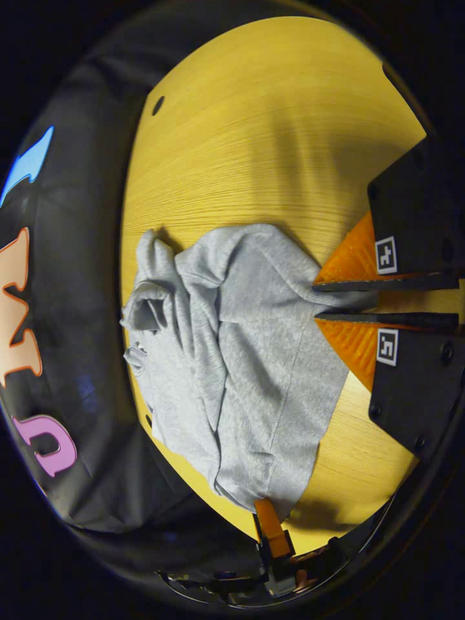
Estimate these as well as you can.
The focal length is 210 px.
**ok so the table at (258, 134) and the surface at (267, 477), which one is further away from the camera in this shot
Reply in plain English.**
I'd go with the surface at (267, 477).

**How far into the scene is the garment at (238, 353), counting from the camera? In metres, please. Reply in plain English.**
0.193 metres or so.

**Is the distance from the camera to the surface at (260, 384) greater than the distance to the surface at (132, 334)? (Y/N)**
N

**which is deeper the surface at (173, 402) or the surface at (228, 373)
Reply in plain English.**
The surface at (173, 402) is the farther one.

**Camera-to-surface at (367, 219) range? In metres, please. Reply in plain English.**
I'd say 0.072 metres.

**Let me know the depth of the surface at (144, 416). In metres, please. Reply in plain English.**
That's 0.570 metres.

